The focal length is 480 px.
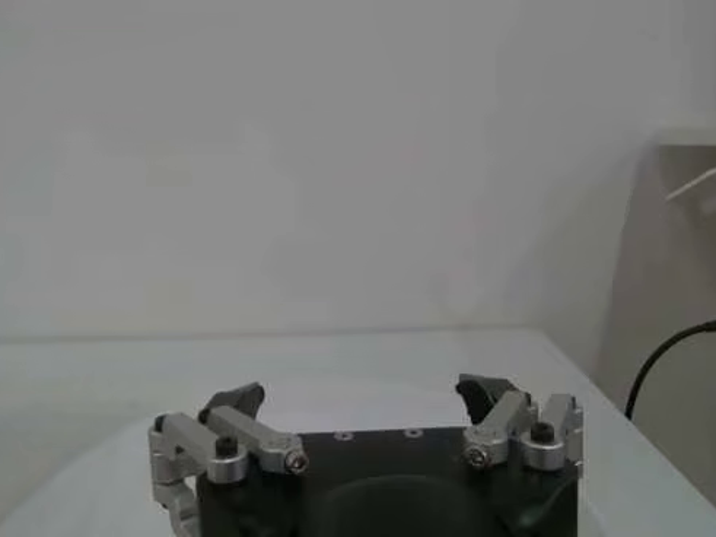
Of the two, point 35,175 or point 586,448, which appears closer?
point 586,448

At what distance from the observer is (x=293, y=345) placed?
545 mm

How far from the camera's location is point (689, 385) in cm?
53.1

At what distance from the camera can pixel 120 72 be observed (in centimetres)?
48.7

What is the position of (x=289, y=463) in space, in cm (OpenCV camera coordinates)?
(-2.1, 5.8, 14.2)

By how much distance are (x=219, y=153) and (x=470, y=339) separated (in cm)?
34.1

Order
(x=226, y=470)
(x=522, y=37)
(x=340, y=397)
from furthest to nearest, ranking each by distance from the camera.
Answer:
1. (x=522, y=37)
2. (x=340, y=397)
3. (x=226, y=470)

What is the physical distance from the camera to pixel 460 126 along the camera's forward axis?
500 millimetres

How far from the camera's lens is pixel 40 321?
577mm

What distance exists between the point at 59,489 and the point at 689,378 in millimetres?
595

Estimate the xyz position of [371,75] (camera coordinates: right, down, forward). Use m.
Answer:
(0.012, -0.194, 0.486)

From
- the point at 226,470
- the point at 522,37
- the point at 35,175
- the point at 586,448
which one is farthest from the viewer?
the point at 35,175

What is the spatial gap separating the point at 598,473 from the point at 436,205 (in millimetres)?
300

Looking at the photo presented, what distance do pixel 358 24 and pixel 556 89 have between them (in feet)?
0.68

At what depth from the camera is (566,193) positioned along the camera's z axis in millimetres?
518

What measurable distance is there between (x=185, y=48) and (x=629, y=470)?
525 millimetres

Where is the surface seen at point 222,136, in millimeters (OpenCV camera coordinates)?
(-144, -140, 506)

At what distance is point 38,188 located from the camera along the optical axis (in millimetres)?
526

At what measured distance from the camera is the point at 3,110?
19.69 inches

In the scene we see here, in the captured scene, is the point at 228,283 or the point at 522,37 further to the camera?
the point at 228,283

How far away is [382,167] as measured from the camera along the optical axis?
513 mm

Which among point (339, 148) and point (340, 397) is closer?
point (340, 397)

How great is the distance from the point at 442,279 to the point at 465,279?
0.086 feet
